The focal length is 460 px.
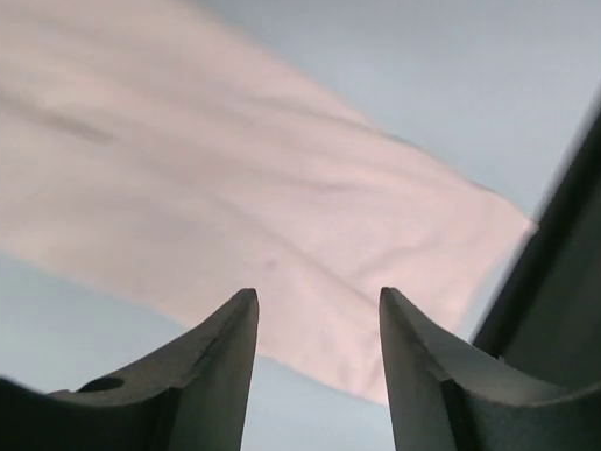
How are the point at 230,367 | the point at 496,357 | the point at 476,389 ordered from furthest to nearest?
the point at 496,357 → the point at 230,367 → the point at 476,389

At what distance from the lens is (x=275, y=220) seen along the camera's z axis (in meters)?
0.35

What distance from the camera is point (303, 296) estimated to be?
369 millimetres

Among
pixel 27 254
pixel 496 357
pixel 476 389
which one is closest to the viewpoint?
pixel 476 389

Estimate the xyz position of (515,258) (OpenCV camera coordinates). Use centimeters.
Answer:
(17.6, 2.6, 36.5)

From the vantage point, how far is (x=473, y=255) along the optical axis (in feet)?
1.19

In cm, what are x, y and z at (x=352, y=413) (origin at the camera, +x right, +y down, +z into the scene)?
(4.7, 17.1, 41.1)

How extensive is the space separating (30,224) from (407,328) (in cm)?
32.6

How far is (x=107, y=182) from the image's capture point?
33.4cm

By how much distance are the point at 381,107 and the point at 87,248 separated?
0.793 ft

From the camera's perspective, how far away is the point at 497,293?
37.5cm

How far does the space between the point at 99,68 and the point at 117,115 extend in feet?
0.10

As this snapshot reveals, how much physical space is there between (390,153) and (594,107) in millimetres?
154

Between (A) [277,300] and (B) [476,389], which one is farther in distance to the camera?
(A) [277,300]

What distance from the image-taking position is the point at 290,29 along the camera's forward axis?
30.4 centimetres

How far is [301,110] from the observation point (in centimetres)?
32.1

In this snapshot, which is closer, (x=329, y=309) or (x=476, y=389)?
(x=476, y=389)

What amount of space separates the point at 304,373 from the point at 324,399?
3.4cm

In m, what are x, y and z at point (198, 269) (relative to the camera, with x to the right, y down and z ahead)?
(-0.079, 0.034, 0.359)

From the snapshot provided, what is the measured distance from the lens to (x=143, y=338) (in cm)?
37.8

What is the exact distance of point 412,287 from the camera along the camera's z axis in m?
0.37

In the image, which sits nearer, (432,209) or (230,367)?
(230,367)

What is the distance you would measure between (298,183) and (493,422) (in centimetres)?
29.4
